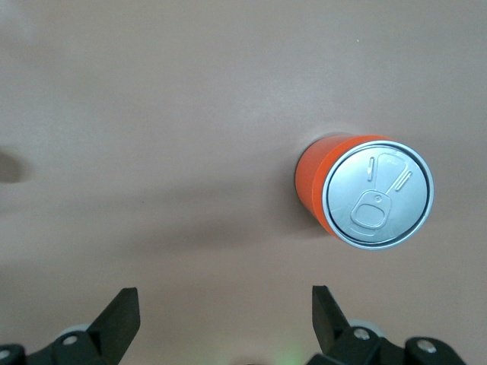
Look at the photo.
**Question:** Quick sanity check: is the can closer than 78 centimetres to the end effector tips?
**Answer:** Yep

